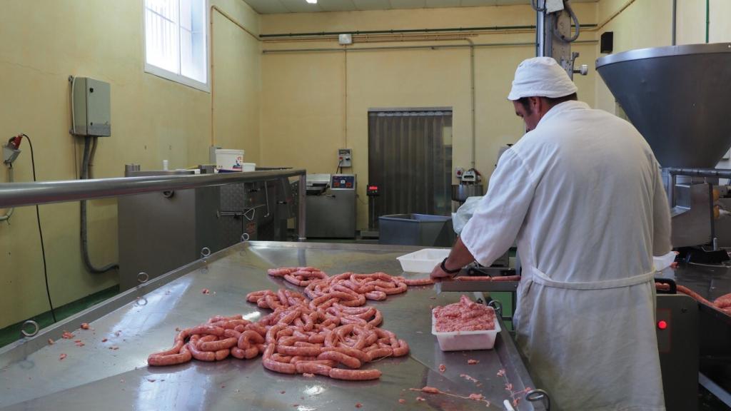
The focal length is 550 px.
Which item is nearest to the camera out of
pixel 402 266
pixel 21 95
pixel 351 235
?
pixel 402 266

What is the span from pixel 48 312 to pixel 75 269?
402 millimetres

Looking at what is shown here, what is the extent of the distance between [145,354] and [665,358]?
1.86 m

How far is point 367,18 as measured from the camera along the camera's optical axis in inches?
318

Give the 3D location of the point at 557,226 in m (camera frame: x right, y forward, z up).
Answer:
(0.56, 1.59, -0.06)

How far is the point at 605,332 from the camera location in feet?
5.17

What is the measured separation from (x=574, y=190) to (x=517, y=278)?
0.39 metres

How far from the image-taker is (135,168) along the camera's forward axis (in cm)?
484

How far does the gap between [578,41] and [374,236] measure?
3961mm

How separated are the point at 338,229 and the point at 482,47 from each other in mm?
3326

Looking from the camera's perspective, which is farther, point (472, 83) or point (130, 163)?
point (472, 83)

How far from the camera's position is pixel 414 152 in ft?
26.6

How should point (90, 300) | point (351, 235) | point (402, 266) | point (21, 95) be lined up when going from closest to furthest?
1. point (402, 266)
2. point (21, 95)
3. point (90, 300)
4. point (351, 235)

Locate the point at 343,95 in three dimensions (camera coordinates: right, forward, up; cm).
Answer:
(-32, 816, 163)

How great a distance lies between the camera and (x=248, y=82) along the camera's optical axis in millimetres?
7801

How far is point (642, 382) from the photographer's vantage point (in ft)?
5.18

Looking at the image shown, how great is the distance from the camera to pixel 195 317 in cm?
182

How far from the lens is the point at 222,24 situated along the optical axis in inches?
269

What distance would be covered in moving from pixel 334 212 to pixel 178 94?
2.67 meters

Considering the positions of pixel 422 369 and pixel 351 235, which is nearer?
pixel 422 369

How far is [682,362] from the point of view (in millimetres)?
2100

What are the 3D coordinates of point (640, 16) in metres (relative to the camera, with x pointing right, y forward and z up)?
(3.05, 6.08, 2.09)

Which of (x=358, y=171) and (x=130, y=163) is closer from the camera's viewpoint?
(x=130, y=163)
